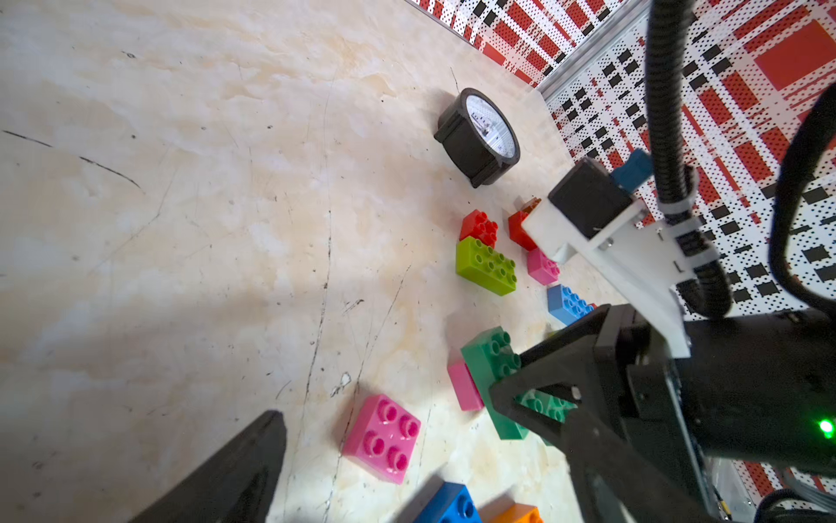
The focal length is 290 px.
* **wrist-cam vertical offset from the gripper's centerline to the pink brick @ column 379, row 447:** 6.6 centimeters down
* **fingertip distance (the red block @ column 477, row 227):** 21.7 centimeters
* **end effector lateral offset to the pink brick @ column 379, row 447:** 2.3 centimeters left
* **end effector to the pink brick @ column 379, row 447 axial:** 3.4 centimeters
